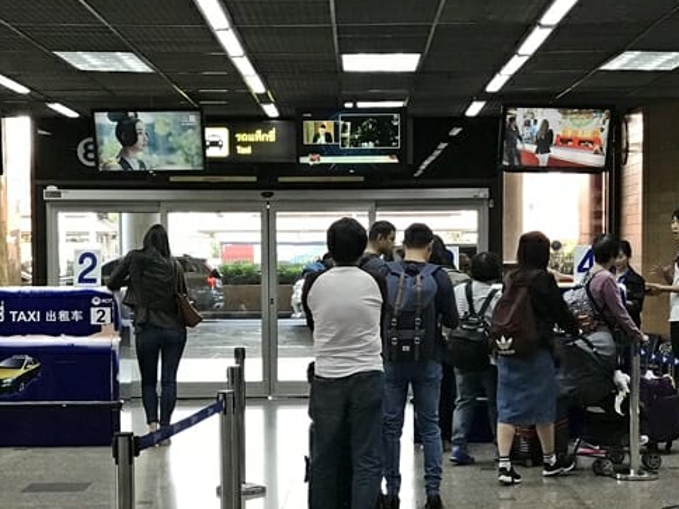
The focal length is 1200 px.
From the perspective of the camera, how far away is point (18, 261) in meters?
14.3

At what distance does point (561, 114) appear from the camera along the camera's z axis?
37.9 feet

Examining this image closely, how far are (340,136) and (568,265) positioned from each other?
3.38 metres

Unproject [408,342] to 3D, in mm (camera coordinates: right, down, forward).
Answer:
(391, 497, 6756)

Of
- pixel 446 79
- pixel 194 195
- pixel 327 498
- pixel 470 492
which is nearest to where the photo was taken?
pixel 327 498

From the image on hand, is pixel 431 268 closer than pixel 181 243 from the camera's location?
Yes

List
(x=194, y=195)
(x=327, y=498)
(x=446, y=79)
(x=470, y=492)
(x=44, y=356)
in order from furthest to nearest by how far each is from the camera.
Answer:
(x=194, y=195) → (x=446, y=79) → (x=44, y=356) → (x=470, y=492) → (x=327, y=498)

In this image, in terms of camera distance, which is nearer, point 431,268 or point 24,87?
point 431,268

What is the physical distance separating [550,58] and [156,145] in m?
3.93

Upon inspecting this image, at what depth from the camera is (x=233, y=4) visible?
822 centimetres

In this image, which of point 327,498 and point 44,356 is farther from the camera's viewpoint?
point 44,356

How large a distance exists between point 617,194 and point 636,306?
474 centimetres

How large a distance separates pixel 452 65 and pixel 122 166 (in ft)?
11.3

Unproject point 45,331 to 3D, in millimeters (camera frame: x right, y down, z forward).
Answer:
(-2308, 608, 9531)

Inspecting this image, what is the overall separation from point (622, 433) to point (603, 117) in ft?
13.7

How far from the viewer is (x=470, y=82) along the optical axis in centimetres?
1149

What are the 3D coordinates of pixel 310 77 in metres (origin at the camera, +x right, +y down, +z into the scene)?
(-0.26, -1.64, 11.22)

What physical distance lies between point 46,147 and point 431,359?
8.36m

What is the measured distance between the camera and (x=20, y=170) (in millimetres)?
14160

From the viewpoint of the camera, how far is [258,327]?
46.0ft

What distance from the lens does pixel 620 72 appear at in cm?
1093

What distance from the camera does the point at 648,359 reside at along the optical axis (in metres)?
8.76

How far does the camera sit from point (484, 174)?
13921mm
